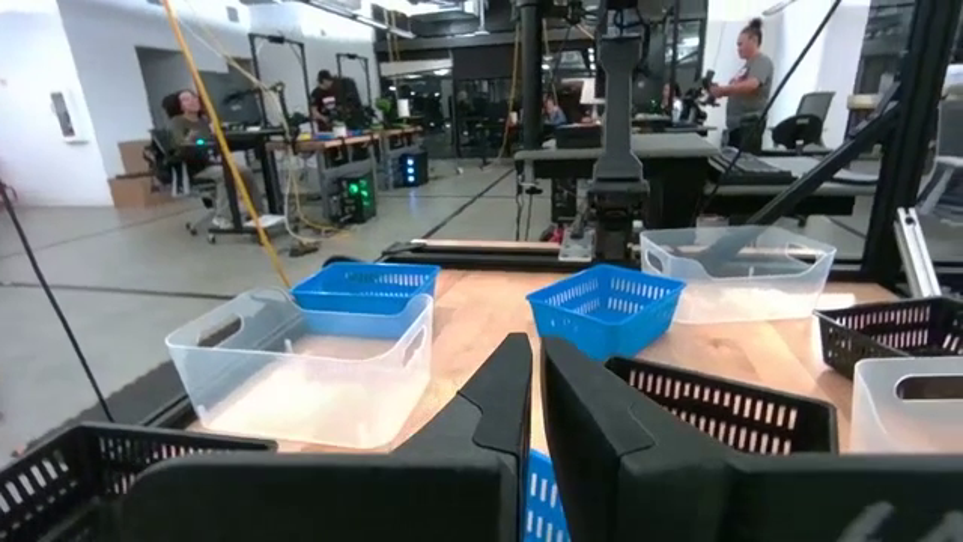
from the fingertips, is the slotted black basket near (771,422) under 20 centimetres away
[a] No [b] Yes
[a]
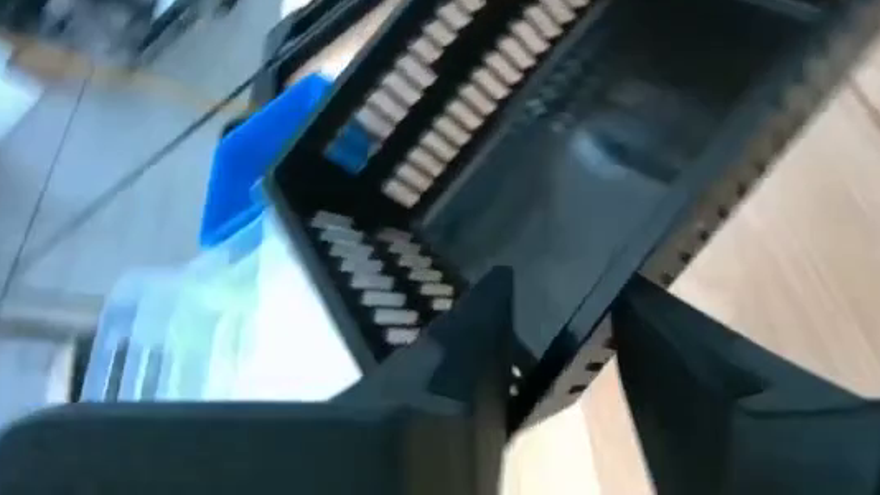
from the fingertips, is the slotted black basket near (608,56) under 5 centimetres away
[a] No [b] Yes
[a]
